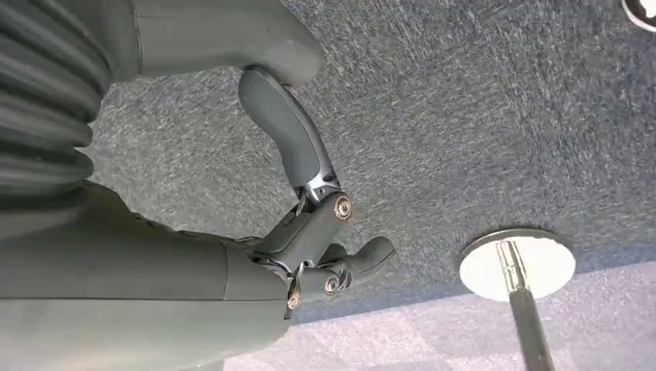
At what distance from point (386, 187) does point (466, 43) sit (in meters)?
0.39

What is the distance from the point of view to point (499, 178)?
789mm

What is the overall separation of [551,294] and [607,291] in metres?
0.15

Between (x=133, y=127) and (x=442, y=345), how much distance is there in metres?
1.38

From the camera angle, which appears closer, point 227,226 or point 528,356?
point 528,356

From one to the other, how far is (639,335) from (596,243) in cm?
57.1

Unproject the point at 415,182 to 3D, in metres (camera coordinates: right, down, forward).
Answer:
(0.217, -0.013, 0.842)

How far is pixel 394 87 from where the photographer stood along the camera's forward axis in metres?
0.69

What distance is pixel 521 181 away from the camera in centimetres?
78.6

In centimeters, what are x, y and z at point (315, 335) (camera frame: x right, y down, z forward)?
(-6.1, 66.3, 150.1)

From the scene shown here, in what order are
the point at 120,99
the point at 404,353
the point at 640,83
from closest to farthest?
the point at 640,83 → the point at 120,99 → the point at 404,353

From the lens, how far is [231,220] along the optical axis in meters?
1.07

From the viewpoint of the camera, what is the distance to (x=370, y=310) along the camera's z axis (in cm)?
128.0

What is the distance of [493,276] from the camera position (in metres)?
0.96

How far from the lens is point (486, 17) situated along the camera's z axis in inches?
22.59

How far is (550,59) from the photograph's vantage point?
0.60 metres

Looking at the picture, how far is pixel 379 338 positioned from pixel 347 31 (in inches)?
49.19

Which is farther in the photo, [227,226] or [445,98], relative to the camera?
[227,226]

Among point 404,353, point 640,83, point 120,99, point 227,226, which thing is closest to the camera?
point 640,83

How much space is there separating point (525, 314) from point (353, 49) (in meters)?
0.74

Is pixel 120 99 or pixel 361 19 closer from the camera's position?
pixel 361 19

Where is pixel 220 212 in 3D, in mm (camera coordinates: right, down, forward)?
(-338, 76, 1049)

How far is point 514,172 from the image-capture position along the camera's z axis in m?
0.77
